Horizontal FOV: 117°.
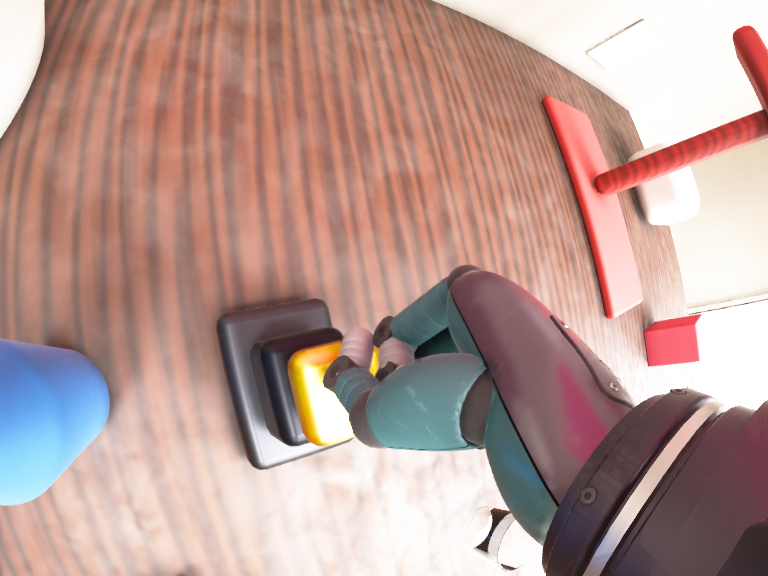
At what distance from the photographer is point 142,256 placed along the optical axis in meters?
0.24

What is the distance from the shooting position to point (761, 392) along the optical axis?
3.849 feet

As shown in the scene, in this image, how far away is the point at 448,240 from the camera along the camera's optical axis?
40.9cm

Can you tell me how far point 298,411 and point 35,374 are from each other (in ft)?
0.41

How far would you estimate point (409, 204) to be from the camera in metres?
0.39

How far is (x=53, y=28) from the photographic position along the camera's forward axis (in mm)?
204

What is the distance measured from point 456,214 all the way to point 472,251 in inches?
1.83

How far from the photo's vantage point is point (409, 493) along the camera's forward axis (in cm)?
32.6

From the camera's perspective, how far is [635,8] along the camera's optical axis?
52.0cm

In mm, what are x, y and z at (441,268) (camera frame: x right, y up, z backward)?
(61, 21, -396)

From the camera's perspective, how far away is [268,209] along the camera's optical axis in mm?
306

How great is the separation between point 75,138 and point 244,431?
0.27 meters

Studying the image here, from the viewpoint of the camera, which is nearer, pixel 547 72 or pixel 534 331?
pixel 534 331

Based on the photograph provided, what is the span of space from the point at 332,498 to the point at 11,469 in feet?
0.85

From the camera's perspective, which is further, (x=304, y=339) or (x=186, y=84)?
(x=186, y=84)

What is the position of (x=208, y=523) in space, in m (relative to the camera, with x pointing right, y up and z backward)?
(-0.135, -0.181, -0.229)

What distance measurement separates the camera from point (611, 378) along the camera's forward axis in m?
0.08

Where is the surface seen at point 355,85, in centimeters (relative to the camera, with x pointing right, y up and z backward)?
(-3.2, 22.8, -38.3)

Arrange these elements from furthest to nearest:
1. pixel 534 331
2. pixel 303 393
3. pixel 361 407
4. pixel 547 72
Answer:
pixel 547 72
pixel 303 393
pixel 361 407
pixel 534 331

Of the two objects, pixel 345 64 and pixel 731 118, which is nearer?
pixel 345 64

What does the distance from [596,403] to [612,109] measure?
1.19 meters

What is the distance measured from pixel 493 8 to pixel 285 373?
713 millimetres

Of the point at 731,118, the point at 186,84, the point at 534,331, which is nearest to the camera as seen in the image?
the point at 534,331
